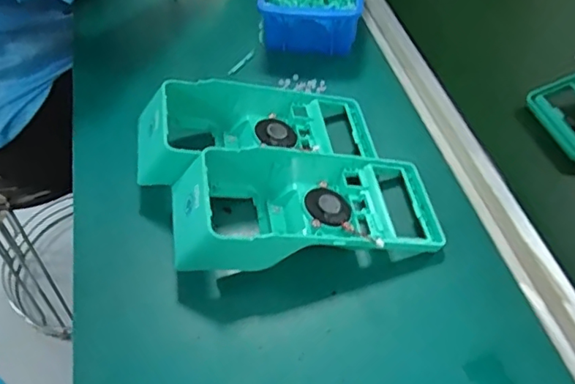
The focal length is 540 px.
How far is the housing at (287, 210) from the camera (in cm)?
38.7
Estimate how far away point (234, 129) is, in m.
0.409
